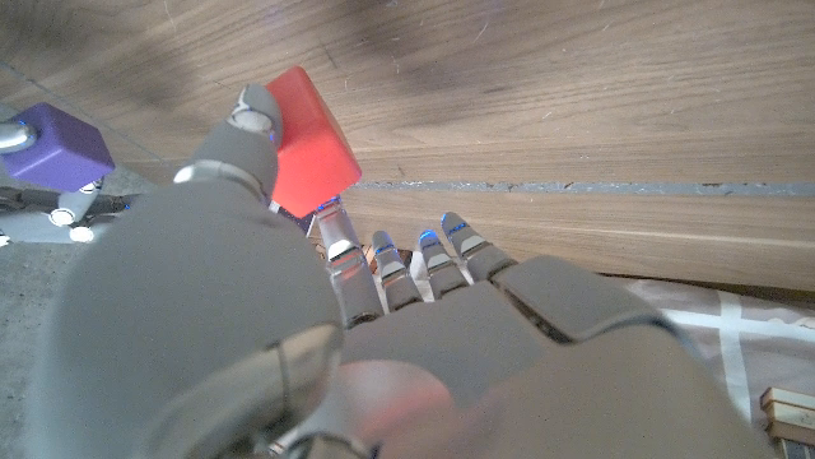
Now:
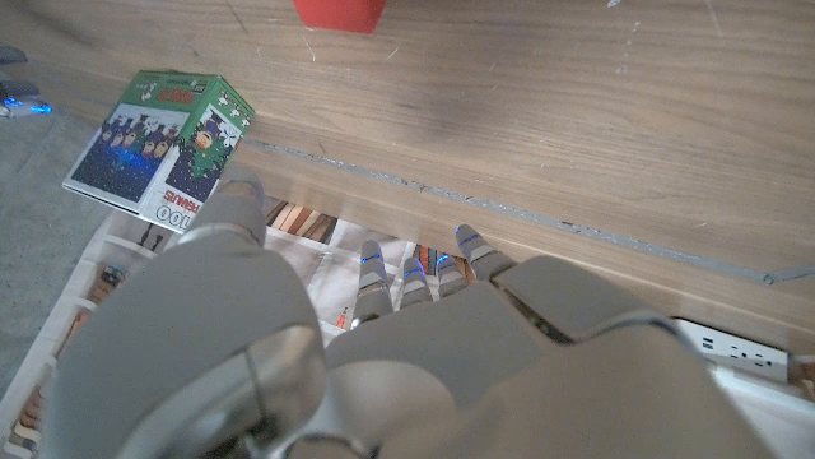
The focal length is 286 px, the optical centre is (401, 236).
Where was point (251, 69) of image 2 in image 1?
[338, 105]
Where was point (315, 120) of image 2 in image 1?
[395, 141]
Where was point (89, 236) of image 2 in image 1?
hidden
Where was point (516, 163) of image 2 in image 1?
[634, 120]
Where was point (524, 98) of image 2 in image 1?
[646, 27]
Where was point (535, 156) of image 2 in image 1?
[662, 101]
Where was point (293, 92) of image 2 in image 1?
[376, 116]
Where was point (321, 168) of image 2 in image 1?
[399, 196]
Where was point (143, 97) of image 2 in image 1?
hidden
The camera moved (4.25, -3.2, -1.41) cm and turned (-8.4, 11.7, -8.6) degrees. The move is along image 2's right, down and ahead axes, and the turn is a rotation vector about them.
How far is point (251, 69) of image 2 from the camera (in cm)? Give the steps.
Match in image 1: (338, 105)
Lens distortion: small, but non-square pixels can throw off triangulation
Depth: about 26.9 cm
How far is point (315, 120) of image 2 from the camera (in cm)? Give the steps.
Match in image 1: (395, 141)
Lens distortion: small, but non-square pixels can throw off triangulation
Depth: about 31.0 cm
